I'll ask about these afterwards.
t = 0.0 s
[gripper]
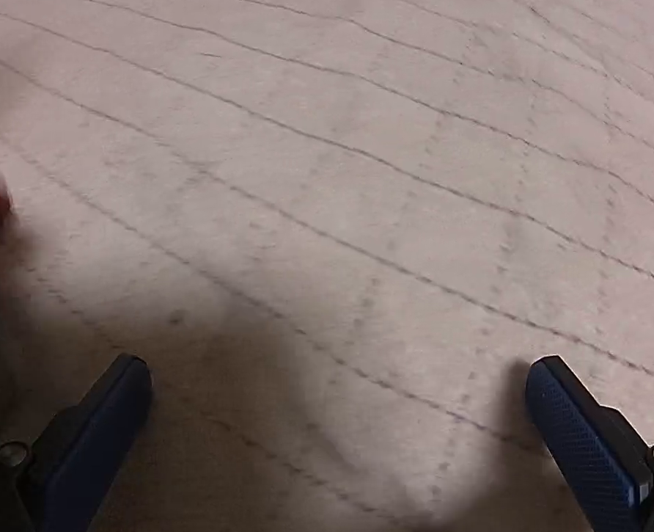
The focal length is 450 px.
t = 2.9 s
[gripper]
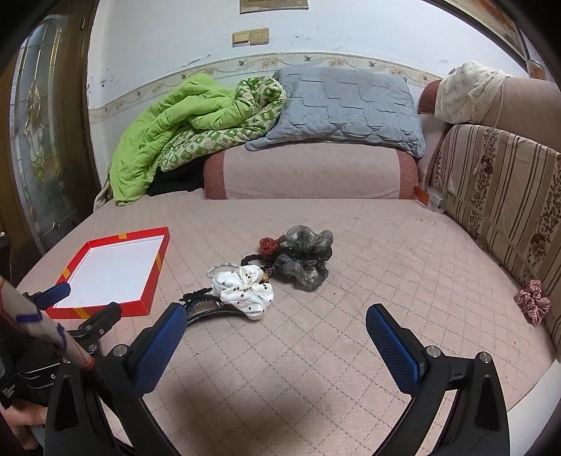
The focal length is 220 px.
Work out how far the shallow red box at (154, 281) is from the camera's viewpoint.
33.8 centimeters

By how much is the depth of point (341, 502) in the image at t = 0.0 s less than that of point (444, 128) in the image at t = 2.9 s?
42.8 centimeters

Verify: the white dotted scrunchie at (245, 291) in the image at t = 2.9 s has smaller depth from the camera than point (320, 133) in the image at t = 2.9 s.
Yes

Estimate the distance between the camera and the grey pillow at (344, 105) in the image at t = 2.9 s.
63.5 centimeters

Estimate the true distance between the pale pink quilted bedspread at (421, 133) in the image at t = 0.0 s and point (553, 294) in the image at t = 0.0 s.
7.5 centimeters

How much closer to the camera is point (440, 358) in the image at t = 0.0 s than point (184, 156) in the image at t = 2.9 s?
59.5 centimeters

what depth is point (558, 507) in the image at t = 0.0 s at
9.7 centimeters

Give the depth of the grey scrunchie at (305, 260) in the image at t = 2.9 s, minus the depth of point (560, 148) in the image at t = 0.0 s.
18.7 centimeters

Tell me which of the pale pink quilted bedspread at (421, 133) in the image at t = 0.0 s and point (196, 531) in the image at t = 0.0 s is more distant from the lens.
The pale pink quilted bedspread at (421, 133) in the image at t = 0.0 s

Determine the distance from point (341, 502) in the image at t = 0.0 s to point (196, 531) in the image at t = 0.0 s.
3.9 centimeters

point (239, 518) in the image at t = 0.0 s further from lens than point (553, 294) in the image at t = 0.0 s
No

